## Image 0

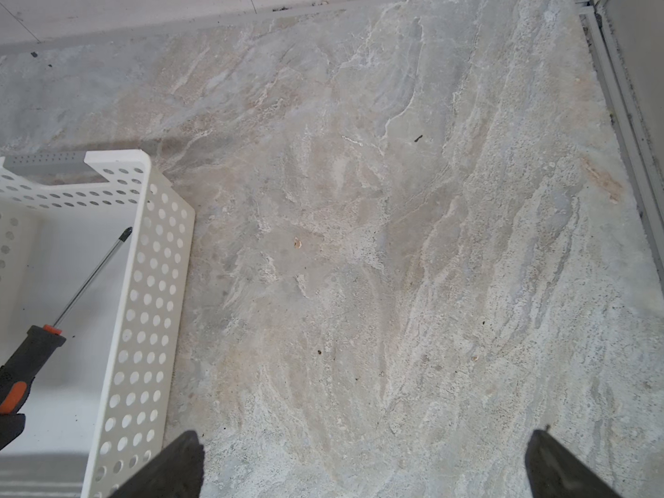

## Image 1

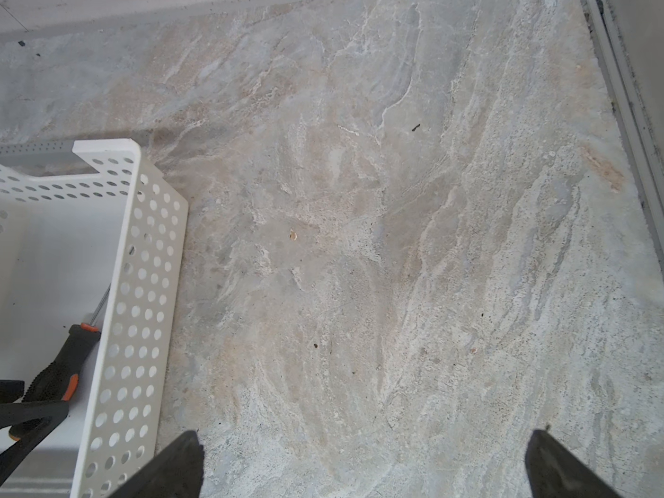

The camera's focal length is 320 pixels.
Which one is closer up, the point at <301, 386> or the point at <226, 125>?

the point at <301, 386>

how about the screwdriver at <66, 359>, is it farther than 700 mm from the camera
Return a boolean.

false

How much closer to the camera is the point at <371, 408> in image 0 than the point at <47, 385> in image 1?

48 mm

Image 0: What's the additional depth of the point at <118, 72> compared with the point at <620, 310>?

about 215 mm

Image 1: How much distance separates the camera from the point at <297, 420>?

about 284 mm

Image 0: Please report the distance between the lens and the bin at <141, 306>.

about 290 mm

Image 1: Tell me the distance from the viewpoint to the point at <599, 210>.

about 277 mm

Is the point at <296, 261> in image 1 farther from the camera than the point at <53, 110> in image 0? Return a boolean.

false

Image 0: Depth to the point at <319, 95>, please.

about 394 mm

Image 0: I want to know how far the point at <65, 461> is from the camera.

about 319 mm

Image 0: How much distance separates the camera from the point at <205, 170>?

about 393 mm

